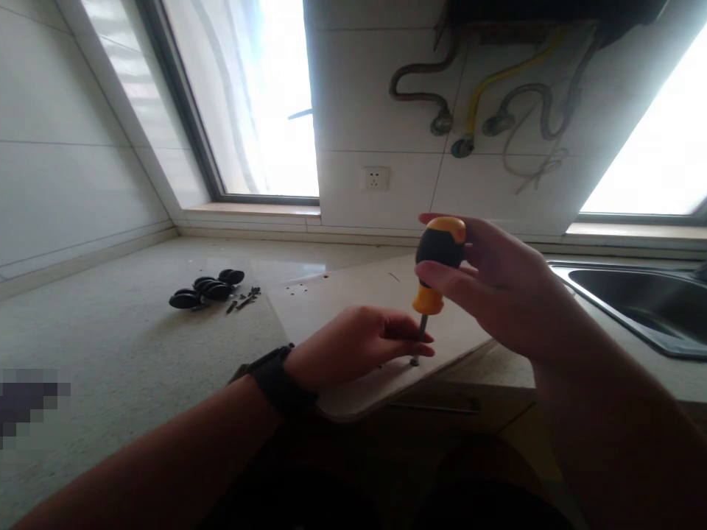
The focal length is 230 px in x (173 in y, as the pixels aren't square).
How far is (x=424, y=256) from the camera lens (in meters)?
0.169

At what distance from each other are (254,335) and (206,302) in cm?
17.8

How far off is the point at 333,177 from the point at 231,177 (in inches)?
23.45

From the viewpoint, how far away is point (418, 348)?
0.222 metres

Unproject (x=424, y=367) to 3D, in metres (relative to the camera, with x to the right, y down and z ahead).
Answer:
(0.078, 0.148, 0.251)

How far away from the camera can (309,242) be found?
84.2 cm

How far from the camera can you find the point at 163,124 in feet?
2.648

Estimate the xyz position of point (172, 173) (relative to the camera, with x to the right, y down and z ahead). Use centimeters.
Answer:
(-68.9, -46.4, 89.6)

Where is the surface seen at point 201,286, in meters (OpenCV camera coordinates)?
(-0.328, 0.061, 0.513)

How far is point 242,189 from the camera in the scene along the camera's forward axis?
1.067 m

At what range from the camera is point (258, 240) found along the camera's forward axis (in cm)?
86.7

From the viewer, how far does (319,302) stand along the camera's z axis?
1.219ft

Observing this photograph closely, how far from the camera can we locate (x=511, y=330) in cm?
12.9

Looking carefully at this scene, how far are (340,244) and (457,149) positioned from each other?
19.77 inches

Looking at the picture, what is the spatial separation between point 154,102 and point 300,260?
2.783 feet

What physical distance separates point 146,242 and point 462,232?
1.041 meters

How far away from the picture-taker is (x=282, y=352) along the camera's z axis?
0.667 feet

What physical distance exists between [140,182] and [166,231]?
0.233m
